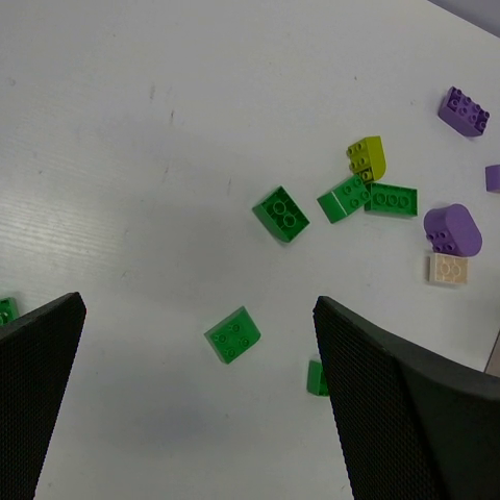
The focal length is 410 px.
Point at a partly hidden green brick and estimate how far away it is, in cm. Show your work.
Pixel: (236, 332)
Edge pixels: (215, 349), (253, 322)
Apparent size = √((253 - 215)² + (349 - 322)²) = 47 px
True size ≈ 4.4 cm
Depth = focal length × true size / apparent size = 410 × 4.4 / 47 = 38.4 cm
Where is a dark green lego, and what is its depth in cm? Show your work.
Pixel: (317, 385)
Edge pixels: (318, 360), (318, 395)
Apparent size = 395 - 360 = 35 px
True size ≈ 3.3 cm
Depth = focal length × true size / apparent size = 410 × 3.3 / 35 = 38.7 cm
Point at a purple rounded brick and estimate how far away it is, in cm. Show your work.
Pixel: (451, 231)
Edge pixels: (446, 208), (458, 255)
Apparent size = √((458 - 446)² + (255 - 208)²) = 49 px
True size ≈ 5.5 cm
Depth = focal length × true size / apparent size = 410 × 5.5 / 49 = 46.0 cm
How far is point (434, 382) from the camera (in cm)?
7.3
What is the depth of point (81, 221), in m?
0.357
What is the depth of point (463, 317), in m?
0.477
